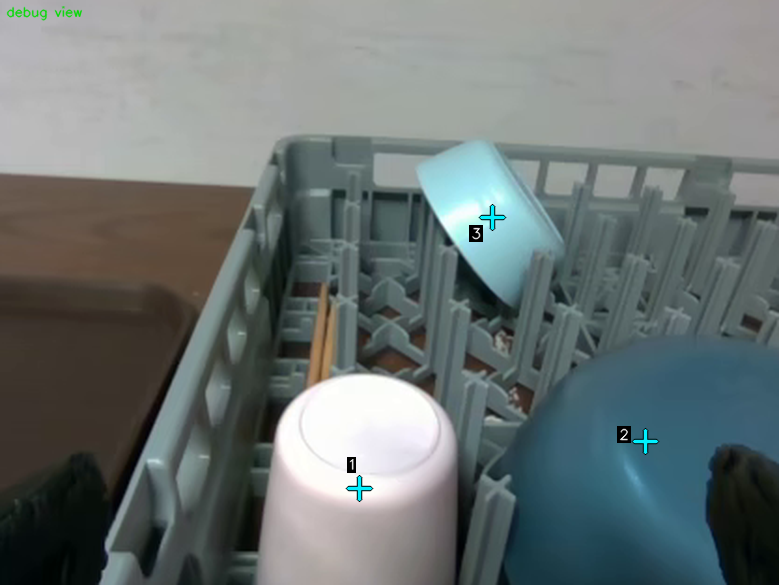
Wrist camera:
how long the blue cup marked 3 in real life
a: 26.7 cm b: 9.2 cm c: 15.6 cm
b

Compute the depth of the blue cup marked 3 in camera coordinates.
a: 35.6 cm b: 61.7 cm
a

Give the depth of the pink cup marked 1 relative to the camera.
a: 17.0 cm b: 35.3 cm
a

